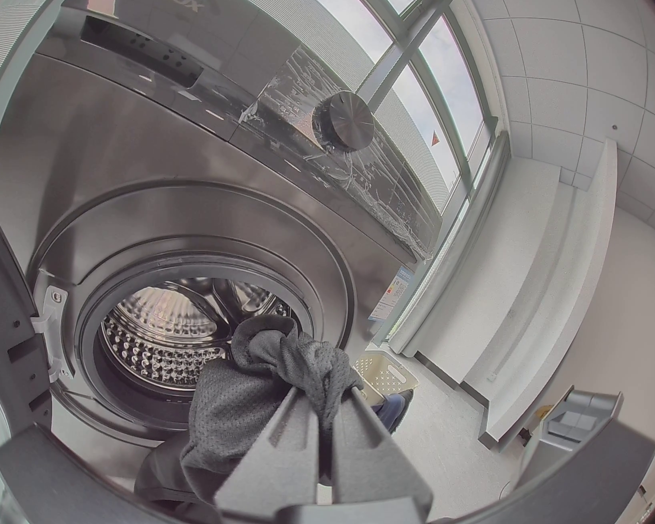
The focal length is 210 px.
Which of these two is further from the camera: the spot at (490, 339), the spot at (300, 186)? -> spot at (490, 339)
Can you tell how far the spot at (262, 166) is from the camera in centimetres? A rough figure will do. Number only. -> 16
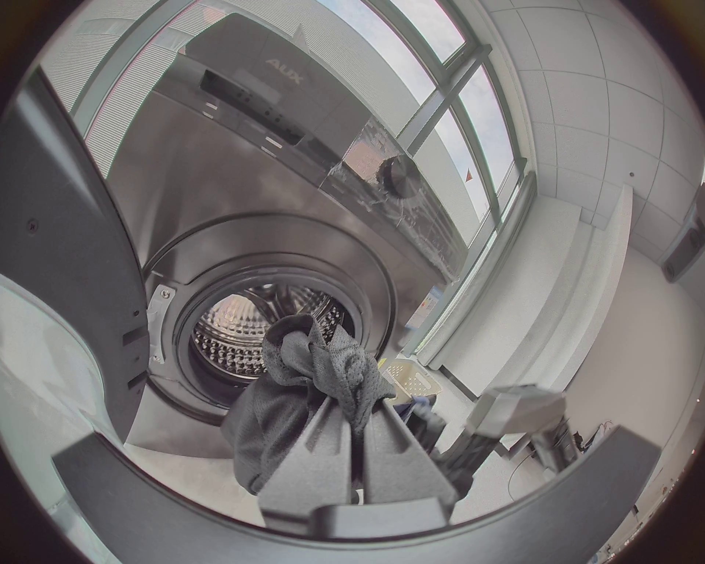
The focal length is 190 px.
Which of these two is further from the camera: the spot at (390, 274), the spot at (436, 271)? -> spot at (436, 271)
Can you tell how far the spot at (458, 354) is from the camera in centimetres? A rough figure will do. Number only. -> 207
